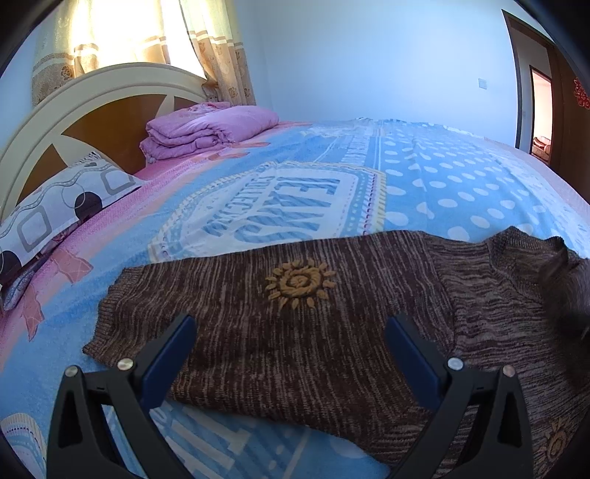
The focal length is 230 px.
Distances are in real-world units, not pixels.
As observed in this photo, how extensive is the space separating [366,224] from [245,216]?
147 millimetres

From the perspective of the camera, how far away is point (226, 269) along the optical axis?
19.8cm

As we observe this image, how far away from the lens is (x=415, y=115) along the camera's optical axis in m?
1.440

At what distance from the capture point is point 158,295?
0.176 metres

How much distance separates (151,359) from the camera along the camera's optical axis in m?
0.065

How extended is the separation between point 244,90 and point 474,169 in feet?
4.997

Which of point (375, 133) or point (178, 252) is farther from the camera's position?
point (375, 133)

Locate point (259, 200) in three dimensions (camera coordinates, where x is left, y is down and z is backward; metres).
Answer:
(0.040, -0.072, -0.309)

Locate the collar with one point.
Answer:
[524,251]

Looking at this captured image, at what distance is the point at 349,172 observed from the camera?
1.133 feet

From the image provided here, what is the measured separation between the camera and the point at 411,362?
0.074m

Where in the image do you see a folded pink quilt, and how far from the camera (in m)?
[207, 129], 0.683 m

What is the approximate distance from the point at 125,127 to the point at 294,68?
1.621 meters

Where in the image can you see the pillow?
(55,214)

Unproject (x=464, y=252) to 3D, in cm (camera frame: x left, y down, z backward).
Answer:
(-17.3, 0.1, -17.3)

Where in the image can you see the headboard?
[92, 107]

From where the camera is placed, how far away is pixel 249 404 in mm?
96

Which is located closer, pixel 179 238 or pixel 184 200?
pixel 179 238

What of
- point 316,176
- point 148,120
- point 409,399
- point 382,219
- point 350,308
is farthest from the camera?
point 148,120

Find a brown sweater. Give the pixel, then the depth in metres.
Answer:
(332, 324), 0.138 metres

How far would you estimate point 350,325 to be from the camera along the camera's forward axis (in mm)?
136

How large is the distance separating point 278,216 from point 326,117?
192.9cm

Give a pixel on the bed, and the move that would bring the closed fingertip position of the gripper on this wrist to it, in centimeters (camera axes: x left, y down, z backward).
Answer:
(443, 184), offset (-25.6, -14.6, -16.7)
